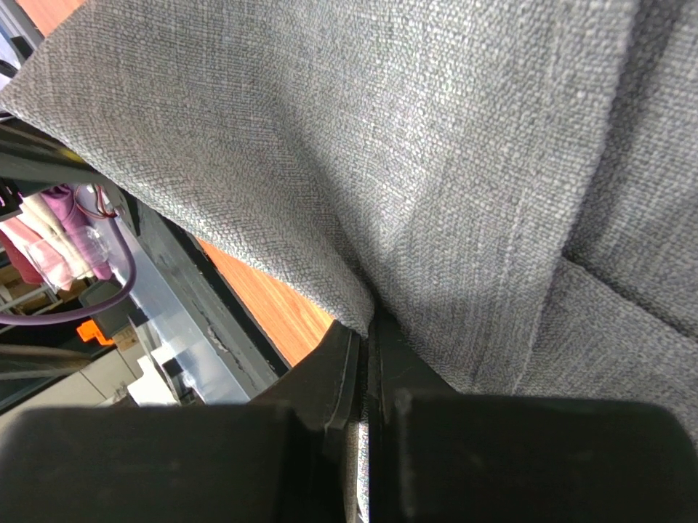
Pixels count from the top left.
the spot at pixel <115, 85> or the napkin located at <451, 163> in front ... the napkin located at <451, 163>
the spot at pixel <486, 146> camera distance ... 8 centimeters
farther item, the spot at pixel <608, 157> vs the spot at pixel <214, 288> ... the spot at pixel <214, 288>
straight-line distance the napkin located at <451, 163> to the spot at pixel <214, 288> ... 28 centimeters
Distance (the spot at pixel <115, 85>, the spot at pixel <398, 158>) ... 8 centimeters
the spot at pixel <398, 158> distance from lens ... 10 centimeters
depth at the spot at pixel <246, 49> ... 12 centimeters
